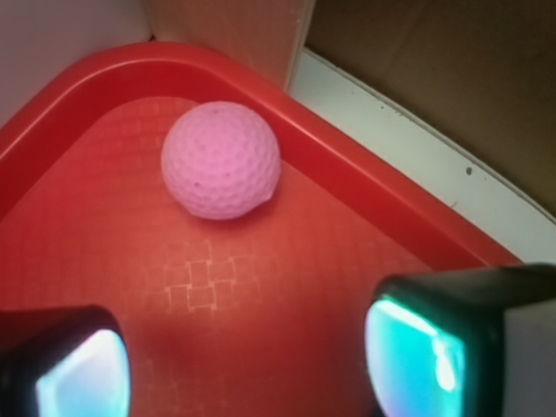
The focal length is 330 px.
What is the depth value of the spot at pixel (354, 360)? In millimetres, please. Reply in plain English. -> 123 mm from the camera.
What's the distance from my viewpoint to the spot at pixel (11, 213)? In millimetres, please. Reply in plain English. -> 121 mm or so.
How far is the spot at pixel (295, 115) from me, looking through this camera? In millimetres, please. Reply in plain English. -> Approximately 127 mm.
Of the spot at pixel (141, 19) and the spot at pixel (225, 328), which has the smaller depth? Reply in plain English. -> I'd say the spot at pixel (225, 328).
